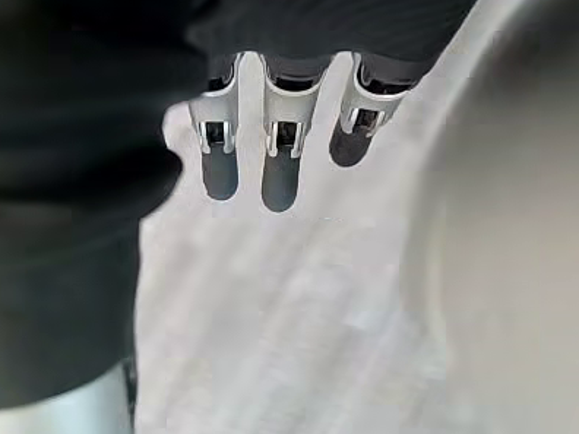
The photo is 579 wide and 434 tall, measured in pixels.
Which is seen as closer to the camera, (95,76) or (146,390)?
(95,76)

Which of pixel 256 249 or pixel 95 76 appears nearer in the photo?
pixel 95 76

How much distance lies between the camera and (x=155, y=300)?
70.7 cm

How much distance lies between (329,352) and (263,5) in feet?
1.888

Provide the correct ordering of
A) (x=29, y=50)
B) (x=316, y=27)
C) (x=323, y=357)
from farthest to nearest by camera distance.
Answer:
1. (x=323, y=357)
2. (x=316, y=27)
3. (x=29, y=50)

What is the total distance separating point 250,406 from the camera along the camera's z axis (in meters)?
0.617

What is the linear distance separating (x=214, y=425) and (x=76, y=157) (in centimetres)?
65.8

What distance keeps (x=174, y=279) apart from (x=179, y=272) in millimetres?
14

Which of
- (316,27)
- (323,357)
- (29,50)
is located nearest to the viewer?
(29,50)

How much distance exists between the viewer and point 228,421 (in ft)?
2.045

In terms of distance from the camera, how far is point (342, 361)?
0.591 metres

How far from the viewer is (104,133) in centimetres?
5.4

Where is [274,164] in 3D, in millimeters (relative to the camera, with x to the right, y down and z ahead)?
(-6, -20, 168)

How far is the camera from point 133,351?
6.6 cm

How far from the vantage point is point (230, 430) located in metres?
0.620

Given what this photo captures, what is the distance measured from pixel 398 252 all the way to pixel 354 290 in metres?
0.077

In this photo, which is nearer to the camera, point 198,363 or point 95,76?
point 95,76

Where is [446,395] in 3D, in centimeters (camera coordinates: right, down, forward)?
(18.4, 21.1, 54.4)

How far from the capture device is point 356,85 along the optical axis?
0.133 metres

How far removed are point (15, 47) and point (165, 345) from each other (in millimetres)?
699

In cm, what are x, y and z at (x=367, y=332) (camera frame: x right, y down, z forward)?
(10.1, 15.0, 58.9)

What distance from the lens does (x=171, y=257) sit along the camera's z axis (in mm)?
715

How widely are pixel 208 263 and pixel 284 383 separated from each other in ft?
0.693
